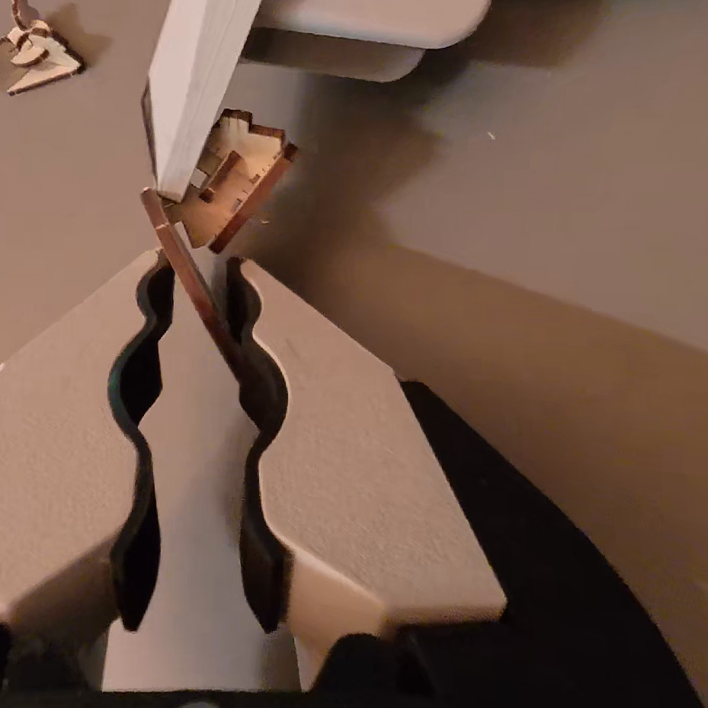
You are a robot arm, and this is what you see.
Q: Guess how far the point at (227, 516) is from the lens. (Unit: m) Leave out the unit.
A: 0.150
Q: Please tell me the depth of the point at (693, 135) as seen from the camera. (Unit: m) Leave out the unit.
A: 0.169
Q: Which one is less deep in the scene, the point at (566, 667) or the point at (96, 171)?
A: point at (566, 667)
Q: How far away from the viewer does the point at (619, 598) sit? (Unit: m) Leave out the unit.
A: 0.075
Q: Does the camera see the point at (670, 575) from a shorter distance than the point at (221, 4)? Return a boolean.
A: false
